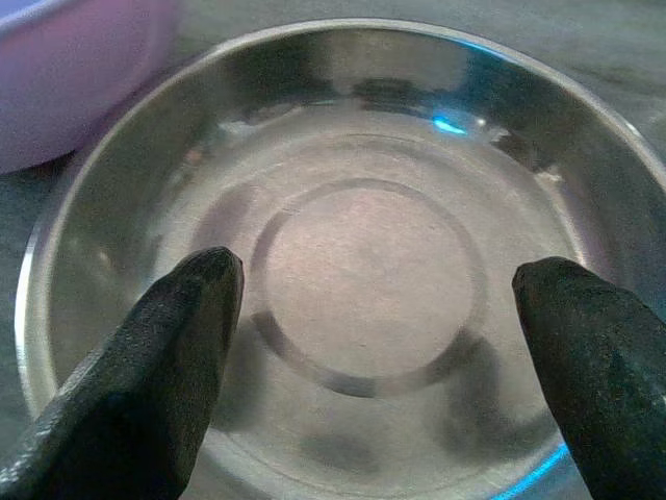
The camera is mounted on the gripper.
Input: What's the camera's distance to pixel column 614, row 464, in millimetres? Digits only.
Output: 63
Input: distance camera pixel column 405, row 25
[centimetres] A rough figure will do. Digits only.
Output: 13
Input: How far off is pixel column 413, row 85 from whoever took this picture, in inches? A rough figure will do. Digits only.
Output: 6
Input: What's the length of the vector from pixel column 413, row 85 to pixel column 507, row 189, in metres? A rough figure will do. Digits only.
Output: 0.05
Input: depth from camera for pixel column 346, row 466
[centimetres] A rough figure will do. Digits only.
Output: 11
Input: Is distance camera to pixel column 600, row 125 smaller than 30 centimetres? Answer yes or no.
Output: yes
